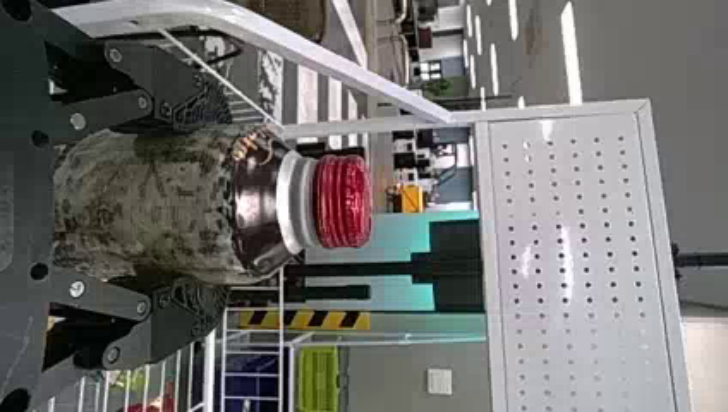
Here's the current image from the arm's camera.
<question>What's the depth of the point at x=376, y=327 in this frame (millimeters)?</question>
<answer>I'd say 2060 millimeters.</answer>
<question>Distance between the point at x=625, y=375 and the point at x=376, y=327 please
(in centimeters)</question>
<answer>About 176.3 centimeters apart.</answer>
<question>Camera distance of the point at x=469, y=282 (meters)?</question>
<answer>The depth is 1.327 meters.</answer>
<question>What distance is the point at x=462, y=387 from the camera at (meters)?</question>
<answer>Its depth is about 1.881 meters.</answer>
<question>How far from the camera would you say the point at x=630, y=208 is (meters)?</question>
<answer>0.402 meters.</answer>
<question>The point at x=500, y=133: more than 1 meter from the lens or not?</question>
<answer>no</answer>
